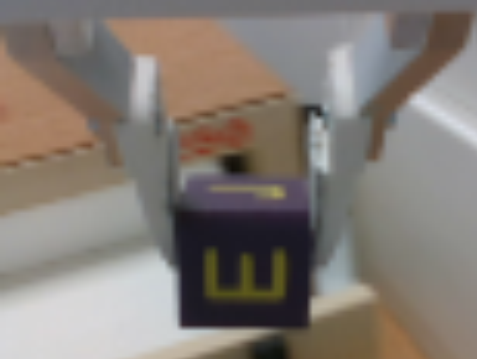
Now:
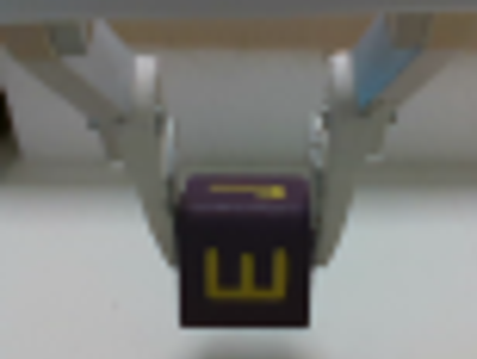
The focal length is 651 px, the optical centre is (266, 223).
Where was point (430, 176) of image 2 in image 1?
[142, 232]
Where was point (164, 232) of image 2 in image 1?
moved
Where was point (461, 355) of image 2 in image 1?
[154, 311]
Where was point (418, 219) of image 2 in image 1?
[136, 256]
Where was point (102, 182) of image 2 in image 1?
out of view
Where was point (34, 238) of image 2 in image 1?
out of view
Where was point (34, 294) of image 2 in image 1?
out of view
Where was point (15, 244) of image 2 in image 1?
out of view
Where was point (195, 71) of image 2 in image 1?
out of view
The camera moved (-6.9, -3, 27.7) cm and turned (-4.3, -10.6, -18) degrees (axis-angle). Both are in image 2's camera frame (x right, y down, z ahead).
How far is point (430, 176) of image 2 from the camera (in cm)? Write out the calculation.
In image 1: (142, 232)
Lens distortion: small
Without the rotation = (142, 232) rotated by (4.3, 10.6, 18) degrees = (273, 164)
Disparity in x = 273 - 430 = -157 px
Pixels from centre = 273 - 266 = 7 px
Depth = (focal length × move right - pixels from centre × move ahead) / disparity = (651 × (-6.9) - 7 × 27.7) / (-157) = (-4491.9 - 193.9) / (-157) = -4685.8 / (-157) = 29.8 cm
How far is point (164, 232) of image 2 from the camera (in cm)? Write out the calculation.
In image 1: it moved, so can't triangulate
Estimated depth ≈ 18.9 cm
